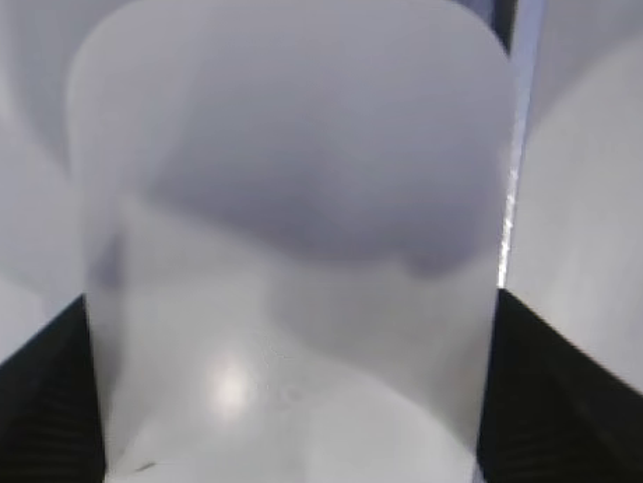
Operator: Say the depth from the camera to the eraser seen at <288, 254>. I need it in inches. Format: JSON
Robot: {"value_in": 4}
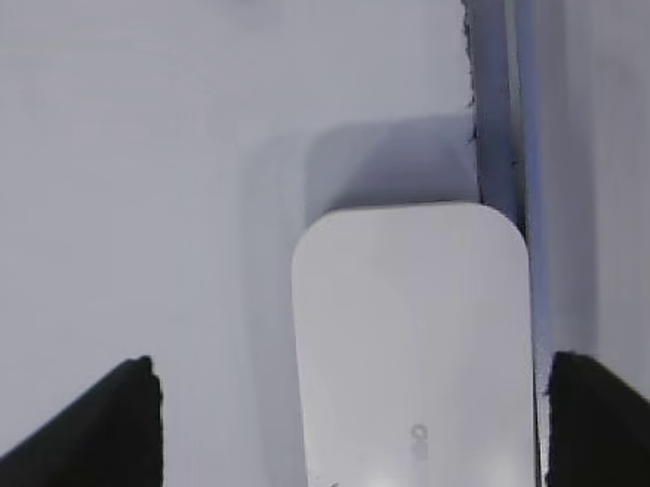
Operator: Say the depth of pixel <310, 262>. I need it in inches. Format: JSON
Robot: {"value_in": 7}
